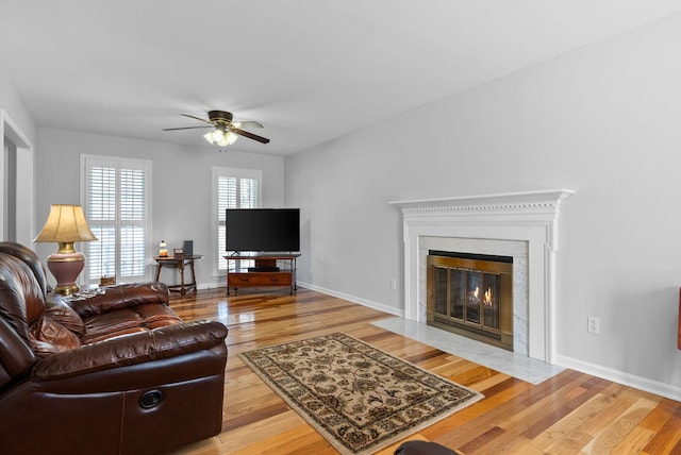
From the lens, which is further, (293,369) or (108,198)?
(108,198)

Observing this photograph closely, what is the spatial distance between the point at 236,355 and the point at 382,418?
1.59m

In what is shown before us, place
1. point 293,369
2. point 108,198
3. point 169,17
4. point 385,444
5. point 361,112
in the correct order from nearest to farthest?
point 385,444 → point 169,17 → point 293,369 → point 361,112 → point 108,198

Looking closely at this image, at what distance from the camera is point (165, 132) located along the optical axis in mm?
5438

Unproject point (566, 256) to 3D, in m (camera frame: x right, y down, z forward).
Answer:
(1.89, 0.24, 3.01)

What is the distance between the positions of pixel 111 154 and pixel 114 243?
1402 millimetres

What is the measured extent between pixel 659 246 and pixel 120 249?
6.58 m

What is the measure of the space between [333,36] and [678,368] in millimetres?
3355

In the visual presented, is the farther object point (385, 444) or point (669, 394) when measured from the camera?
point (669, 394)

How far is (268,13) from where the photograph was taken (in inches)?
95.3

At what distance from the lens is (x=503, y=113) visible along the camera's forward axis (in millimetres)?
3461

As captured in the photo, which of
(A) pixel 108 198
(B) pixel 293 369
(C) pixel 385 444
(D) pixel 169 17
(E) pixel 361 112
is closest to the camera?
(C) pixel 385 444

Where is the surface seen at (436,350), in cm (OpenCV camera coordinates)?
(90, 115, 337)

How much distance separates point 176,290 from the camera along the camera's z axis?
595 centimetres

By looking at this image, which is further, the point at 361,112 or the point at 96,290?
the point at 361,112

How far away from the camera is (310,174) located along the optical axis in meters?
6.53

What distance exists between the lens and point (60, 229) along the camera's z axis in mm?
3201

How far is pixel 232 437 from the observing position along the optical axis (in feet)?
6.60

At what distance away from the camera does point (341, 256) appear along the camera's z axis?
5750 mm

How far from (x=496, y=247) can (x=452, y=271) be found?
0.63m

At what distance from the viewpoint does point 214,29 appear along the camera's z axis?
2.62 meters

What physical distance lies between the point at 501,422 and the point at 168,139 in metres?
5.91

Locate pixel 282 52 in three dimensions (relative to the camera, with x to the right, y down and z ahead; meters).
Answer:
(-0.48, -1.44, 2.96)
